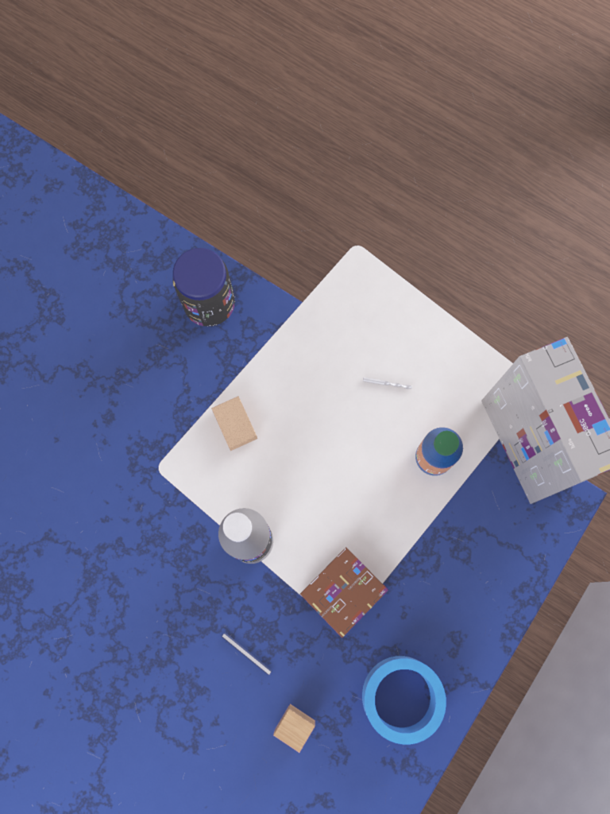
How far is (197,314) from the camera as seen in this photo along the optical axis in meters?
1.141

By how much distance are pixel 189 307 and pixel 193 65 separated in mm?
1146

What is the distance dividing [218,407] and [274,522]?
175mm

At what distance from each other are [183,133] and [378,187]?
0.484 meters

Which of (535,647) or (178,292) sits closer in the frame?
(178,292)

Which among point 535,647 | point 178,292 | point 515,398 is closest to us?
point 515,398

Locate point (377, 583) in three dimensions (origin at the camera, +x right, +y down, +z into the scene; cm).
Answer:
(9.5, 23.1, 108.6)

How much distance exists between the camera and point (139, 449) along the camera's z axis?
1.155 m

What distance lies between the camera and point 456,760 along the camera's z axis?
1.668 meters

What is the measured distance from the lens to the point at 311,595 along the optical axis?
108.3 cm

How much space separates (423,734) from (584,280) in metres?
1.216

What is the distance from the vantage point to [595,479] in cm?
179.3

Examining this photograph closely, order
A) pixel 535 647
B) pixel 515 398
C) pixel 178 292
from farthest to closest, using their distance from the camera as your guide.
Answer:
pixel 535 647, pixel 178 292, pixel 515 398

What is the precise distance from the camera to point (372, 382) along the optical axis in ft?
3.839

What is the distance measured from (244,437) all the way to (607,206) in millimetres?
1232

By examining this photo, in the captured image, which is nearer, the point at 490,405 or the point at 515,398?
the point at 515,398

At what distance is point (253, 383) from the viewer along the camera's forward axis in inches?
46.25

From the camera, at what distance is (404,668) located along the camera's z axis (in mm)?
1042

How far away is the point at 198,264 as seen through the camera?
1.090 meters

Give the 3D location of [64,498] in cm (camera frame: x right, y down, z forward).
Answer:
(-32.9, 12.5, 114.0)

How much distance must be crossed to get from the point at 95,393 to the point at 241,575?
1.076 feet

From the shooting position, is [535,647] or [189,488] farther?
[535,647]

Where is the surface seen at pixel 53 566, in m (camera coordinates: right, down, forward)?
(-0.338, 0.214, 1.120)
